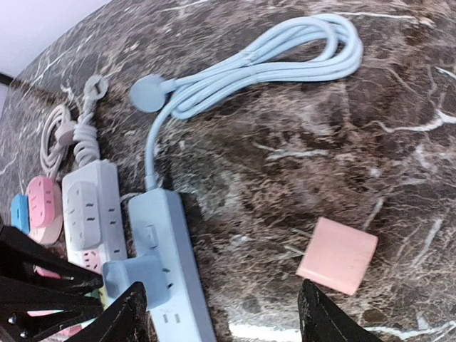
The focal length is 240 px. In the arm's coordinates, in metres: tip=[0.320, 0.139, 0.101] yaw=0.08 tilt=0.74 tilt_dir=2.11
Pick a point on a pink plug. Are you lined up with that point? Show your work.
Pink plug: pixel (43, 192)
Where the gripper would land if lowered straight down: (267, 260)
Offset right in the image ≈ -0.263 m
Offset up in the image ≈ 0.059 m
Image right, in the arm's axes = (cos(yaw), sin(yaw)) = (cos(0.08), sin(0.08)) = (0.997, 0.080)
Image up, in the arm's axes = (-sin(yaw), cos(yaw)) = (-0.080, 0.997)
Move = offset right * image right + offset up * image up = -0.263 * (0.997, 0.080) + 0.059 * (-0.080, 0.997) = (-0.267, 0.038) m
Goal = tip + move = (0.320, 0.139) + (-0.267, 0.038) = (0.053, 0.177) m
Length of the move = sqrt((-0.267)^2 + 0.038^2) = 0.270 m
Lined up (within 0.02 m)? 0.270 >= 0.02, so no
